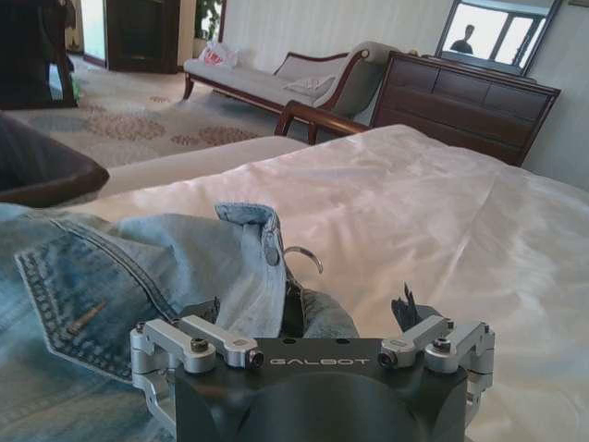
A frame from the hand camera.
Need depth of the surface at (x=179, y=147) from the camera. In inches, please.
Depth: 99.4 in.
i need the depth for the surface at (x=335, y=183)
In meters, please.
Looks like 0.767 m.
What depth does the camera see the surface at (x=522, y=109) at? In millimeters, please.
Around 2427 mm.
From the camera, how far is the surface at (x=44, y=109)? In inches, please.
Depth: 103.1 in.
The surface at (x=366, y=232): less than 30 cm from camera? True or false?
False.
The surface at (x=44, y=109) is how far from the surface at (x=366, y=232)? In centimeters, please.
roughly 294.7 cm
